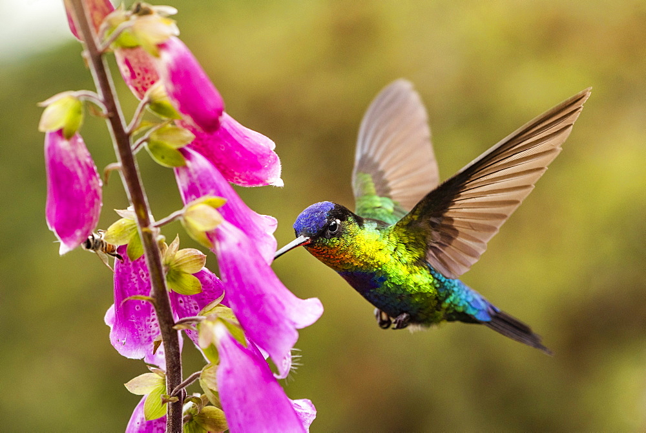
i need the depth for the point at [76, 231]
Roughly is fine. 28 cm
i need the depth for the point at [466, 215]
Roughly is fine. 41 cm
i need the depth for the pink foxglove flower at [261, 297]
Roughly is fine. 28 cm
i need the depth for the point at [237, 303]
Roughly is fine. 28 cm
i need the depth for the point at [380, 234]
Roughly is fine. 42 cm
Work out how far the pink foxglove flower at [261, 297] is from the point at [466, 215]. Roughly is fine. 15 cm
